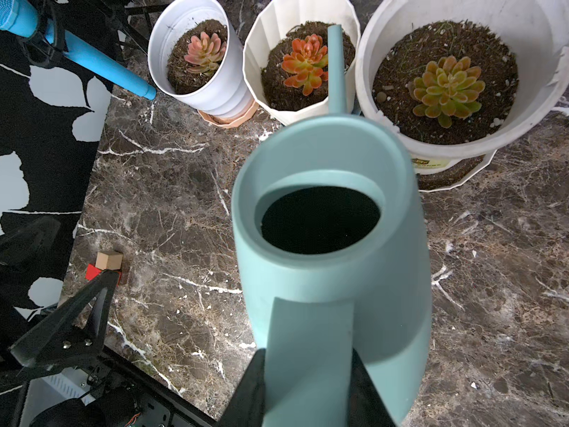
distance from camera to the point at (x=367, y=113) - 22.1 centimetres
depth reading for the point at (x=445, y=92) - 22.3 centimetres
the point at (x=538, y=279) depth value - 26.9 centimetres
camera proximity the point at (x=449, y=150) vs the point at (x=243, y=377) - the point at (x=243, y=377)
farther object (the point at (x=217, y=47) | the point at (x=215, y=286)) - the point at (x=215, y=286)
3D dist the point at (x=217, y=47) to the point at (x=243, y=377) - 39.1 centimetres
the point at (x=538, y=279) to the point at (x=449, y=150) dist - 22.8 centimetres
